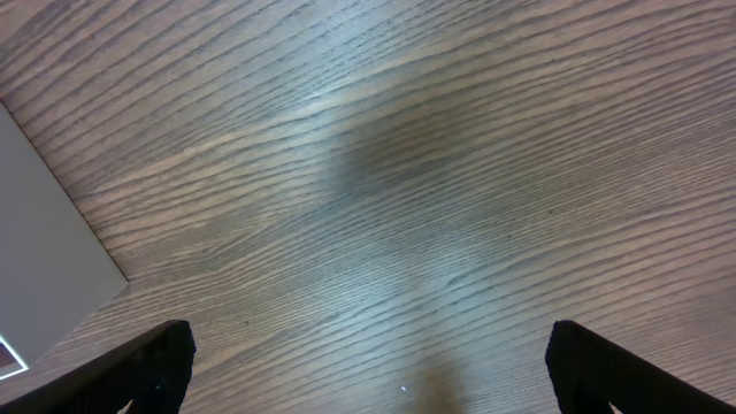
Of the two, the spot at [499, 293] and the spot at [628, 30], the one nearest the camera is the spot at [628, 30].
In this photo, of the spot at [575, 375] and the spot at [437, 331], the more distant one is the spot at [437, 331].
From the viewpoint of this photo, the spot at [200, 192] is eleven inches away.
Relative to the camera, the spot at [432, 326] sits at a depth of twelve inches.
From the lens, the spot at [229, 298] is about twelve inches away.
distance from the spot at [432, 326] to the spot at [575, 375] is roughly nine inches
